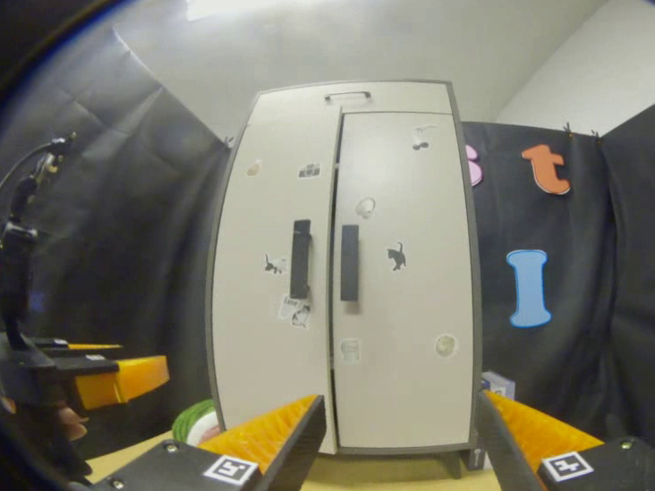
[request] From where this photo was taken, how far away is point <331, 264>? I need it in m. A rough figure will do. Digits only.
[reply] 0.53
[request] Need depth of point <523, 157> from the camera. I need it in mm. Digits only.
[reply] 951
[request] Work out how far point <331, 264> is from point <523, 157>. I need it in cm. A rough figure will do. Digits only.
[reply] 101
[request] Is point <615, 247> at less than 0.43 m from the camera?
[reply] No.
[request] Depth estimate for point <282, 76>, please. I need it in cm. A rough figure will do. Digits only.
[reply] 187
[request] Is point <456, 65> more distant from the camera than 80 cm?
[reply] Yes.
